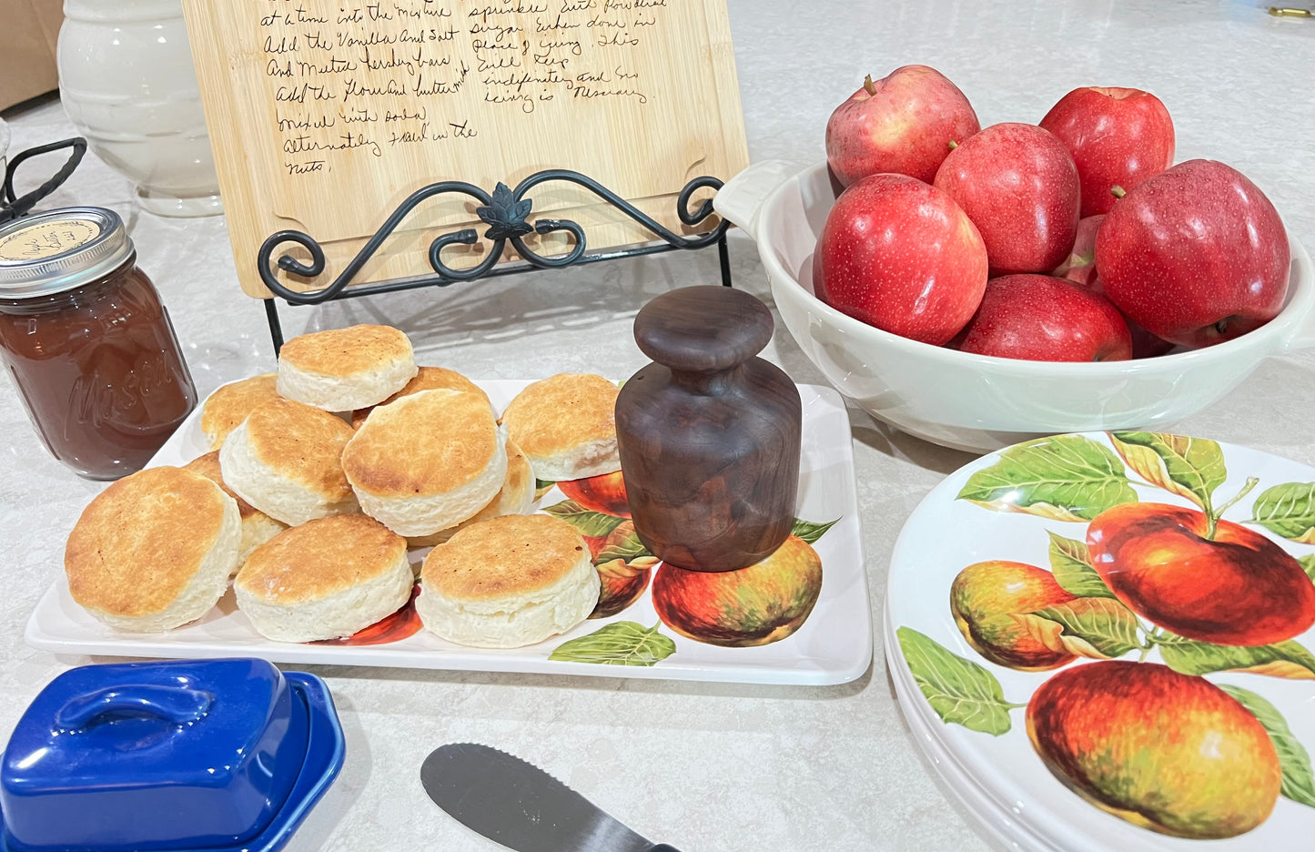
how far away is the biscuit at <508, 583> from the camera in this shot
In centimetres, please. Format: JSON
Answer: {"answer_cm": 55.1}
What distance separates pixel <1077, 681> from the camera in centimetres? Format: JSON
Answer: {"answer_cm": 51.3}
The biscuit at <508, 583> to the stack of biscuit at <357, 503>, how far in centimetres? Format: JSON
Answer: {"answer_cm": 10.8}
